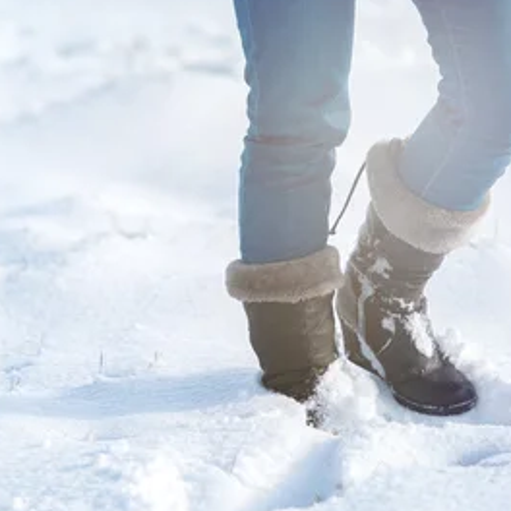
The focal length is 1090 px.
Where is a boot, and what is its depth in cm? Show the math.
Pixel: (401, 291)
Endpoints: (390, 142), (413, 409)
Size in pixels = √((413 − 390)² + (409 − 142)²) = 268 px
Physical size ≈ 33.8 cm
Distance = focal length × physical size ÷ size in pixels = 1090 × 33.8 ÷ 268 = 137.5 cm
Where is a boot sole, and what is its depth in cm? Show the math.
Pixel: (407, 403)
Endpoints: (343, 345), (459, 415)
Size in pixels = √((459 − 343)² + (415 − 345)²) = 135 px
Physical size ≈ 18.3 cm
Distance = focal length × physical size ÷ size in pixels = 1090 × 18.3 ÷ 135 = 147.8 cm
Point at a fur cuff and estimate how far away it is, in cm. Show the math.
Pixel: (415, 208)
Endpoints: (368, 165), (461, 244)
Size in pixels = √((461 − 368)² + (244 − 165)²) = 122 px
Physical size ≈ 14.9 cm
Distance = focal length × physical size ÷ size in pixels = 1090 × 14.9 ÷ 122 = 133.1 cm
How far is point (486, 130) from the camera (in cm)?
123.0
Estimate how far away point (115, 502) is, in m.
1.078
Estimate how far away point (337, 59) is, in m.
1.227
